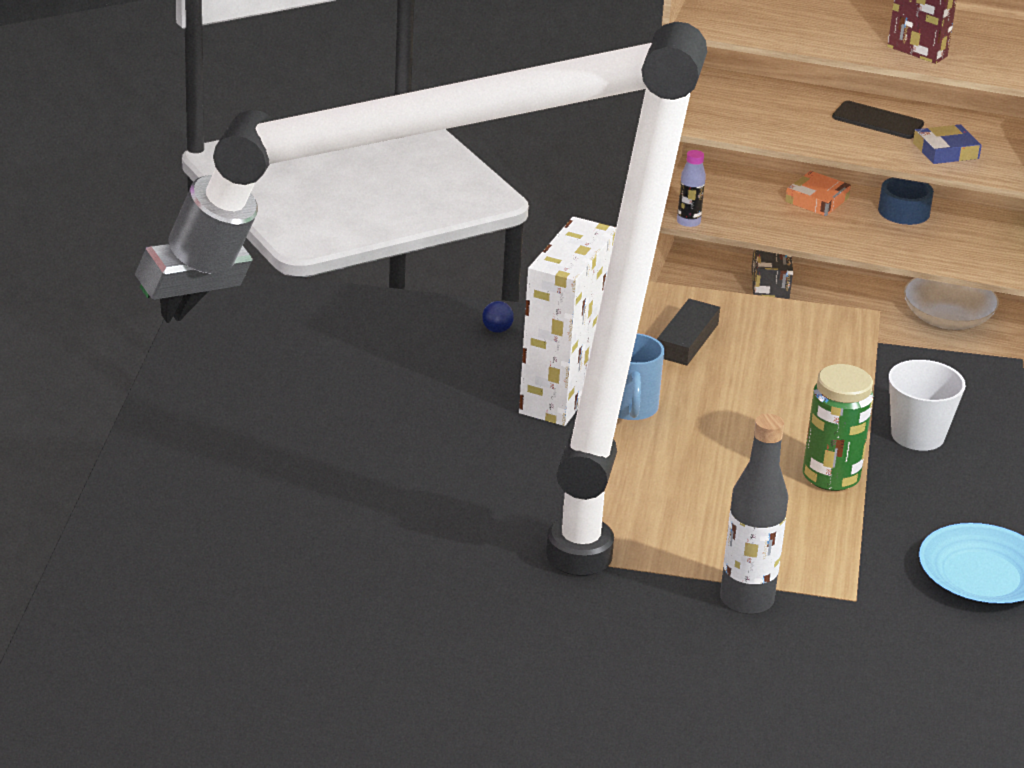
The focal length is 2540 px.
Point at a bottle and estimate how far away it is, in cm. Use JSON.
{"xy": [756, 524], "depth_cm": 269.1}
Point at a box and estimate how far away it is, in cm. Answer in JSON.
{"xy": [562, 318], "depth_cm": 296.5}
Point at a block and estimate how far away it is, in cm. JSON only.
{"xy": [689, 331], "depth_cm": 318.8}
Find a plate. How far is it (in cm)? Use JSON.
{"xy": [976, 561], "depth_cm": 285.2}
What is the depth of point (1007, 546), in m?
2.87
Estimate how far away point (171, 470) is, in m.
2.92
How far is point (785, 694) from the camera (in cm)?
264.5
